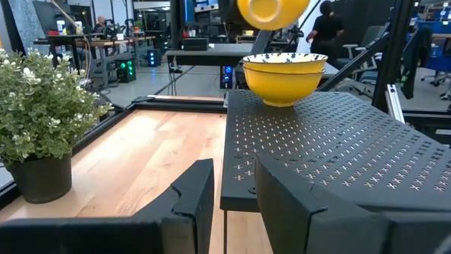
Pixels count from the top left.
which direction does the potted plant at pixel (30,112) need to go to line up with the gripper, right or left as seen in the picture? right
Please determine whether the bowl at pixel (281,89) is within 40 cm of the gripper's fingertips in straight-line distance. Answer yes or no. yes
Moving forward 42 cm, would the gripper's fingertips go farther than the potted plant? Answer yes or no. yes
